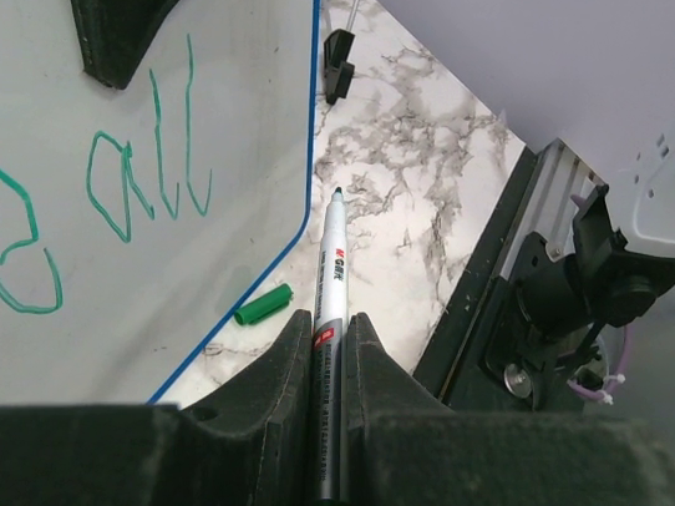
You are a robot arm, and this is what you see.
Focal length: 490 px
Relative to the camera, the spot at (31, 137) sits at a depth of 0.146 m.
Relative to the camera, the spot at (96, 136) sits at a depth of 0.168 m.
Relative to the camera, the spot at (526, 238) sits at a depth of 0.514 m.
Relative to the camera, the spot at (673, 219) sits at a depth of 0.303 m.
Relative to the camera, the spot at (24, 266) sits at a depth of 0.161 m.
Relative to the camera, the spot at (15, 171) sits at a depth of 0.146 m.
